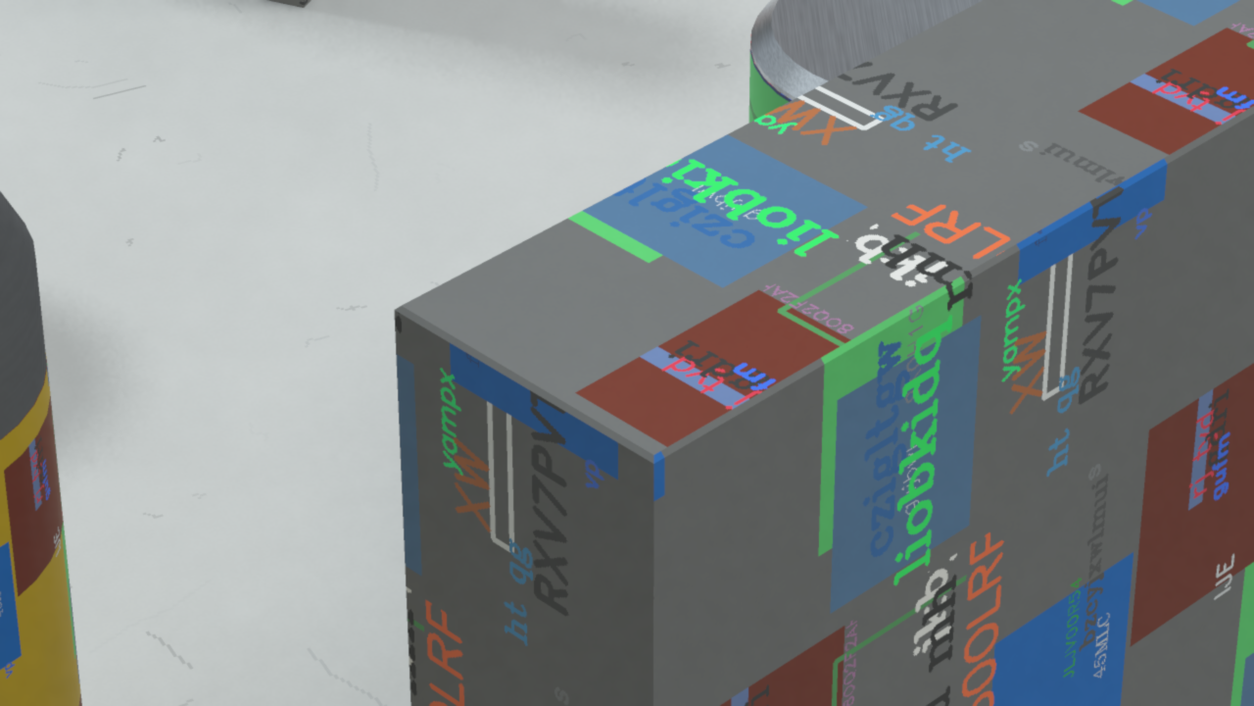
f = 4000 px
Operator: From where this photo was taken, how far away is the surface at (1208,686) in cm? Number only.
Robot: 75.1
Operator: how far away is the surface at (704,131) from the camera in this shot
In cm, please. Number only.
Robot: 98.9
Operator: Tell me the distance from the camera to the surface at (404,619). In cm, please. Number only.
Robot: 82.9
Operator: From the camera, how far is the surface at (616,538) in cm? Number only.
Robot: 60.9
Operator: What distance is the surface at (1014,567) from the camera at in cm? Number only.
Robot: 68.2
Operator: How far is the surface at (1014,567) to the surface at (761,200) in cm? Number only.
Robot: 8.1
Operator: Say the depth of the surface at (761,200). In cm, please. Number only.
Robot: 65.3
